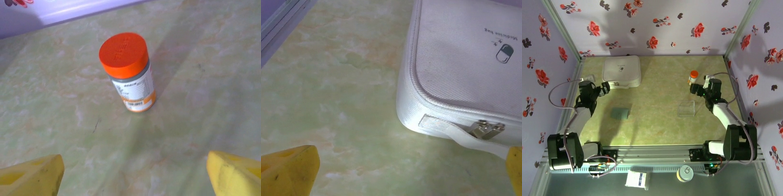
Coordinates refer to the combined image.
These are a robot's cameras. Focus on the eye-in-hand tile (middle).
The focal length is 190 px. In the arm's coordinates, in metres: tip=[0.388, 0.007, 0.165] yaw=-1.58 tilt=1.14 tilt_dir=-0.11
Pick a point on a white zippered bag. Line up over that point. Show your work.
White zippered bag: at (486, 66)
Spot straight below the gripper: (385, 185)
Error right in the image ≈ 0.103 m
Error up in the image ≈ 0.121 m
Image right, in the arm's axes = (cos(yaw), sin(yaw)) = (cos(-1.58), sin(-1.58)) = (-0.009, -1.000)
Image up, in the arm's axes = (-sin(yaw), cos(yaw)) = (1.000, -0.009)
Move = error right × image right + error up × image up = 0.103 × (-0.009, -1.000) + 0.121 × (1.000, -0.009) = (0.120, -0.104) m
Target = tip + move = (0.388, 0.007) + (0.120, -0.104) = (0.508, -0.097) m
Length of the move = √(0.120² + (-0.104)²) = 0.159 m
Already lined up (within 0.02 m)? 0.159 ≥ 0.02, so no
